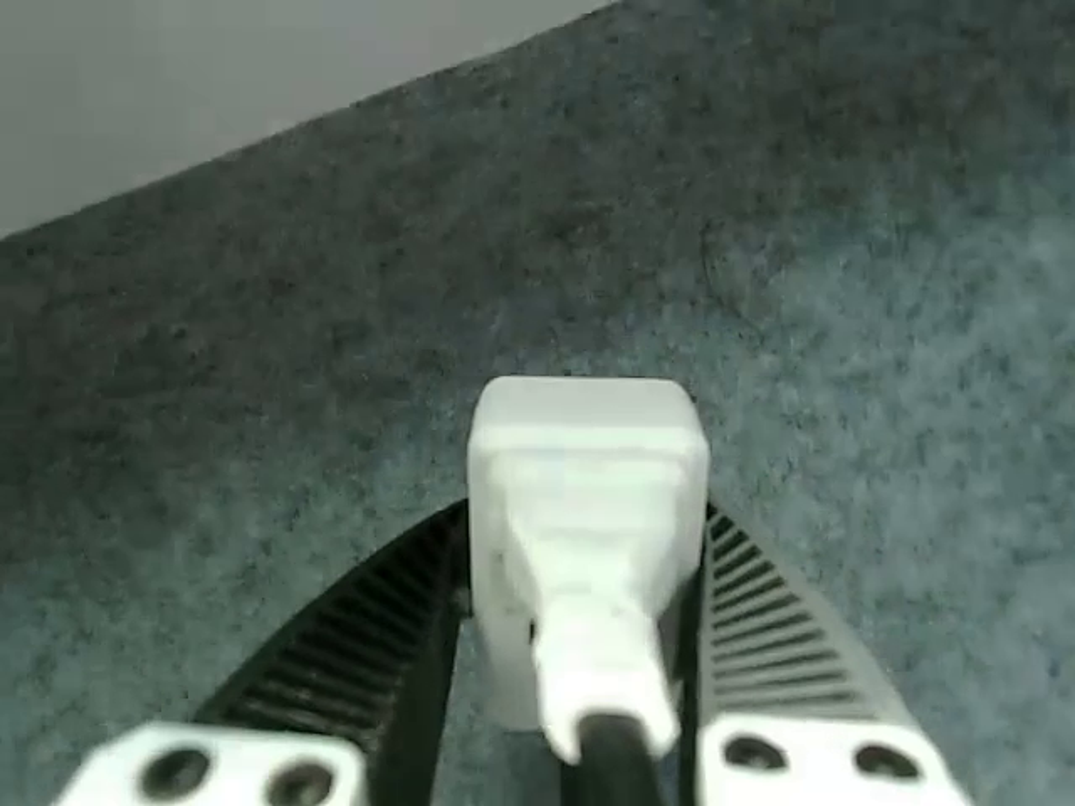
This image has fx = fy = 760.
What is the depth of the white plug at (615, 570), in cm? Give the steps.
Physical size ≈ 3.2 cm
Opposite edges: (472, 570), (694, 570)
Size in the image = 694 - 472 = 222 px
Depth = focal length * physical size / size in the image = 760 * 3.2 / 222 = 11.0 cm
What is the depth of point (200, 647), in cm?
17.0
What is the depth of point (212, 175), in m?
0.230
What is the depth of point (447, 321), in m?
0.197
